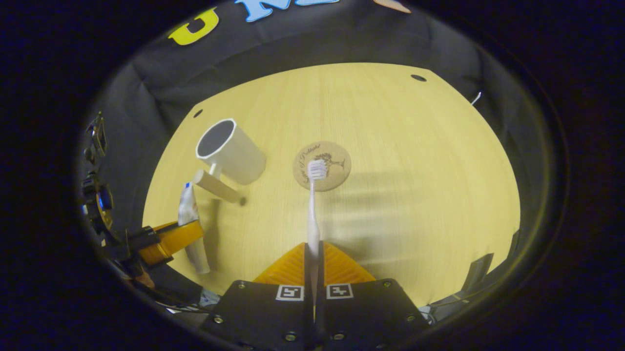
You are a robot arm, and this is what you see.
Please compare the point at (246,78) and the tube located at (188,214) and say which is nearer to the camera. The tube located at (188,214).
